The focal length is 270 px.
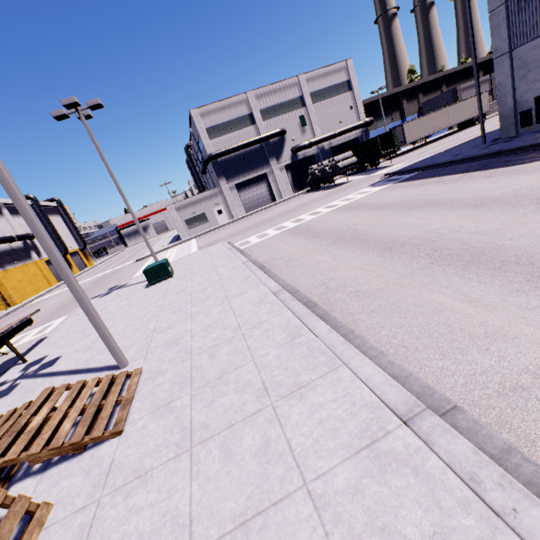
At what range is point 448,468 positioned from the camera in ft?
8.09

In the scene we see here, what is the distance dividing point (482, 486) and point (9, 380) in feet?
42.4

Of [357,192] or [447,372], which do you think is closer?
[447,372]

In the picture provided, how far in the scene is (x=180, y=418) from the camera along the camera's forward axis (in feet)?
14.4

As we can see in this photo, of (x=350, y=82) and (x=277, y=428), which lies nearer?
(x=277, y=428)

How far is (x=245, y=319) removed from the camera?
6.91 metres

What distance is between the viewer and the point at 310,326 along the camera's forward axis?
5457mm

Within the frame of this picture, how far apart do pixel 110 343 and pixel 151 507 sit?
439cm

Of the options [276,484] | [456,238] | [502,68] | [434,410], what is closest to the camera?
[276,484]

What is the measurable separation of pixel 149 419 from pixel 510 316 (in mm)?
6096

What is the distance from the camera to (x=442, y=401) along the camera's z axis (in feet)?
10.7

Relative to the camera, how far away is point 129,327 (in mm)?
9742

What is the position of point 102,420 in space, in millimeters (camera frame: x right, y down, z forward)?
(-2939, 2643, 4738)

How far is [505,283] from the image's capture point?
4.95 metres

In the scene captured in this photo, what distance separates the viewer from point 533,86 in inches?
639

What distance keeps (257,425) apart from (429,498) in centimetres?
206

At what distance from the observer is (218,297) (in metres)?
9.29

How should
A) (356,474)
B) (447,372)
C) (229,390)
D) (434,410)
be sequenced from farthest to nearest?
(229,390) > (447,372) > (434,410) > (356,474)

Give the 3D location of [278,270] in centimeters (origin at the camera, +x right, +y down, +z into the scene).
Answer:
(31, 2, 1053)

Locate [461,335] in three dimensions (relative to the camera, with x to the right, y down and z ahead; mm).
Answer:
(2988, 1018, 4203)

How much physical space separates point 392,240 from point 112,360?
9.30 metres

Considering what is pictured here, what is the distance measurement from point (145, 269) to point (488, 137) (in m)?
27.0

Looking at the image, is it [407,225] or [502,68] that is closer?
[407,225]
